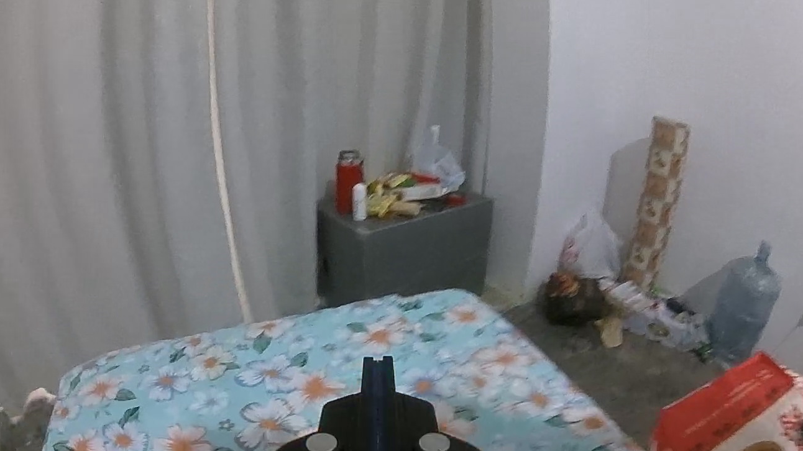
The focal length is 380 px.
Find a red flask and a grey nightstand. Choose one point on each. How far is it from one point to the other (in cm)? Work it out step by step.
Red flask: pixel (349, 179), depth ~ 111.7 cm
Grey nightstand: pixel (408, 253), depth ~ 113.4 cm
Gap across the image ~ 28.4 cm
Depth gap = 113.4 - 111.7 = 1.7 cm
Distance = sqrt(gap across the image**2 + depth gap**2) = sqrt(28.4**2 + 1.7**2) = 28.5 cm
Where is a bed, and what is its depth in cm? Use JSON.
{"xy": [191, 409], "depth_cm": 35.7}
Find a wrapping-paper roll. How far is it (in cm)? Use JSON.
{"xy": [657, 204], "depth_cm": 116.1}
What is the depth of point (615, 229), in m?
1.51
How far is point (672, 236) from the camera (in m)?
1.27
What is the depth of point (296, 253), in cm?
119.1
